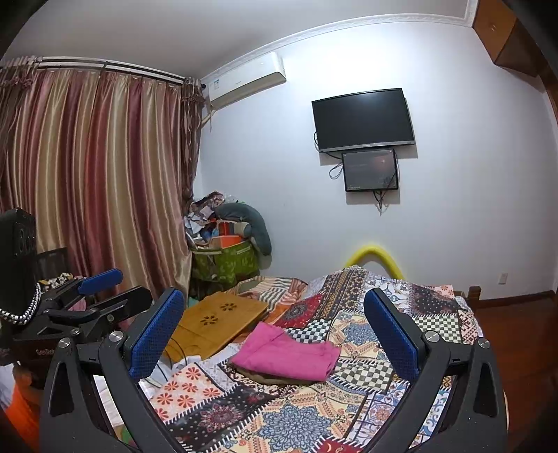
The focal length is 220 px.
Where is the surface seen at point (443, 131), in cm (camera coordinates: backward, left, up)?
(-105.9, -123.2, 71.5)

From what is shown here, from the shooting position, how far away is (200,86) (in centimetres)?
200.7

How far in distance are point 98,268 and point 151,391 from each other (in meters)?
1.311

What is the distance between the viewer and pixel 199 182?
7.439 feet

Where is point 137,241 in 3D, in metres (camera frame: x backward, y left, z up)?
(-1.467, 1.068, -0.084)

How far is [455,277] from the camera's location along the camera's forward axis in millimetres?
1193

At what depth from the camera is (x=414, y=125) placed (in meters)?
1.174

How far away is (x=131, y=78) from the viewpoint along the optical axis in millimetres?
1363

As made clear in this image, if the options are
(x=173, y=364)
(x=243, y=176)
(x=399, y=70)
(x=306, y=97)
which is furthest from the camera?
(x=243, y=176)

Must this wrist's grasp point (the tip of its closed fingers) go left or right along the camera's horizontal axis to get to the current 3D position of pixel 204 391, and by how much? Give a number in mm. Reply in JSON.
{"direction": "left", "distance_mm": 168}

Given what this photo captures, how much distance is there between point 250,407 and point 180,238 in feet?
5.603

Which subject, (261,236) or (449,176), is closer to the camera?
(449,176)

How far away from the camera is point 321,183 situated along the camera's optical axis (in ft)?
5.406

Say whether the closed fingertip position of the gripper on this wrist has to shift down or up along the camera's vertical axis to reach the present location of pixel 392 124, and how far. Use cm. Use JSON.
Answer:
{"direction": "up", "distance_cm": 78.0}

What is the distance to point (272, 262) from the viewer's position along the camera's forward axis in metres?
2.010

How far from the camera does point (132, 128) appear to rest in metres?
1.478

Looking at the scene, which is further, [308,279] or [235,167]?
[235,167]

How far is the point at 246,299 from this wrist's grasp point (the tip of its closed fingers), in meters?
0.984

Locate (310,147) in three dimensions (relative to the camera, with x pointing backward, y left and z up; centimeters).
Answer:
(-163.2, -30.5, 67.4)

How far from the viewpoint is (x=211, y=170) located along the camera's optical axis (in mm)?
2203

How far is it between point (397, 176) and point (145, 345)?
1.566 meters

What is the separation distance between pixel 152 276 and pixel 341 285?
148.6cm

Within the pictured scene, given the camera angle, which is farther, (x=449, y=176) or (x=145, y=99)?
(x=145, y=99)

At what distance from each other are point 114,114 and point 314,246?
210.4 cm

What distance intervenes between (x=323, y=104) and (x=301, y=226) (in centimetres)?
102.2

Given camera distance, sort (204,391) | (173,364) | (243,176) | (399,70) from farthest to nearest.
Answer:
(243,176) → (399,70) → (173,364) → (204,391)

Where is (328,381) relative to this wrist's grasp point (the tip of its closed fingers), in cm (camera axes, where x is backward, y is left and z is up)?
(-25.2, -12.2, -29.5)
